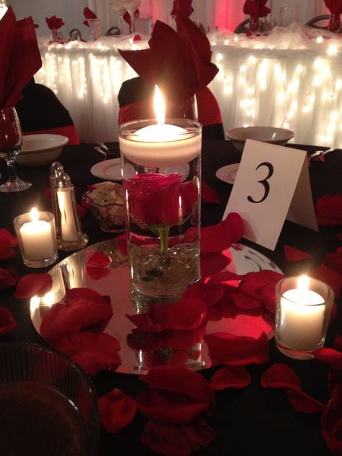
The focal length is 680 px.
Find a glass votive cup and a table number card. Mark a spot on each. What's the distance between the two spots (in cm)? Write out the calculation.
Glass votive cup: pixel (301, 315), depth ≈ 59.2 cm
Table number card: pixel (271, 191), depth ≈ 79.4 cm
Gap in the image plane ≈ 11.9 cm
Depth gap = 79.4 − 59.2 = 20.2 cm
Straight-line distance = √(gap in the image plane² + depth gap²) = √(11.9² + 20.2²) = 23.4 cm
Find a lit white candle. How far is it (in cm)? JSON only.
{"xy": [160, 142], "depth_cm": 63.5}
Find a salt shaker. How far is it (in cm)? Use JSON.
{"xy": [53, 190], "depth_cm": 80.0}
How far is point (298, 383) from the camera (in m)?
0.566
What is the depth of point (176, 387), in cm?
55.7
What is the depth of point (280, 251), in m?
0.774
